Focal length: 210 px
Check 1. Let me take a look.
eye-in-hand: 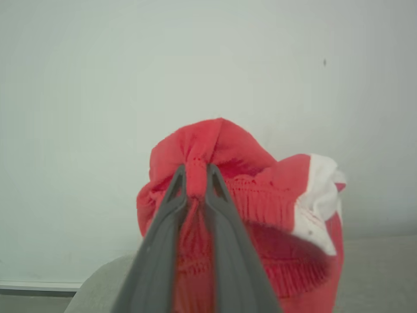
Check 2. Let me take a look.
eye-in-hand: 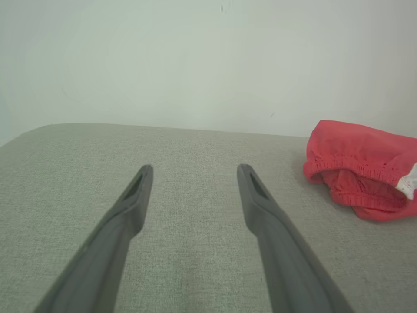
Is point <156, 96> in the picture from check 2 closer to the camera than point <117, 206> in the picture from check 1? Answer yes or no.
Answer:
No
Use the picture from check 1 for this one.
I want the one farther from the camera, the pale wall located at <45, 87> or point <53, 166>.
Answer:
Point <53, 166>
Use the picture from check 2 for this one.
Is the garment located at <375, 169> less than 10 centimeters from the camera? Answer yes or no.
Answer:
No
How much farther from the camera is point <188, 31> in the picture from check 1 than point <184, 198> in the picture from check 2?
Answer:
5.5 centimeters
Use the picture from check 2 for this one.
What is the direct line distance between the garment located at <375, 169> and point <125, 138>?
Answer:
37.1 centimeters
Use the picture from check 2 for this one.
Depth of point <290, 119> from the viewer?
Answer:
64.7 centimeters
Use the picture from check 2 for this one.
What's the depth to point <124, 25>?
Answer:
48.3 centimeters
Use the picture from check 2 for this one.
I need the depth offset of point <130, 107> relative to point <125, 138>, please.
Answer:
19.5 centimeters
